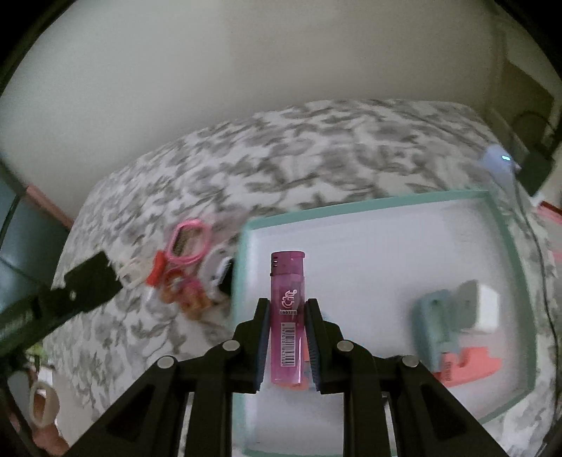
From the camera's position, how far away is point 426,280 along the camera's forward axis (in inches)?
6.85

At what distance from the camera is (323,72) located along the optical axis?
13.18 inches

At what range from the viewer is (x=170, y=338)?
0.22 meters

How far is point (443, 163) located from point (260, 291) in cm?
29.6

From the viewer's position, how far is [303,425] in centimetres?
14.6

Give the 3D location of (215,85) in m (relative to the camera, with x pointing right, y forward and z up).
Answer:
(-0.158, 0.370, 0.369)

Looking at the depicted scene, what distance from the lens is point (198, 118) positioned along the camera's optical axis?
0.45 meters

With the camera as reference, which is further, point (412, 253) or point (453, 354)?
point (412, 253)

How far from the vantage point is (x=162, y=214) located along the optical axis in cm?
33.0

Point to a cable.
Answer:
(542,271)

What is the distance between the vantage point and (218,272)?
207 millimetres

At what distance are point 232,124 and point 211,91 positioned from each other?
0.365 ft

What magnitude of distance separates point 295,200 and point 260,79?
328 millimetres

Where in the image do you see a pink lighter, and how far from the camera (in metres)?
(286, 316), 0.113 metres

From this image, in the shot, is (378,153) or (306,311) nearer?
(306,311)

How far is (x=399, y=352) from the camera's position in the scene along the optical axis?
154 mm

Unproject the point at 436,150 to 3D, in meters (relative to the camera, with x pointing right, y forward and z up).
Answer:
(0.224, 0.237, 0.143)

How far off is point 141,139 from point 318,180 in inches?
22.89

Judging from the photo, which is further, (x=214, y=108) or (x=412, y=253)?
(x=214, y=108)
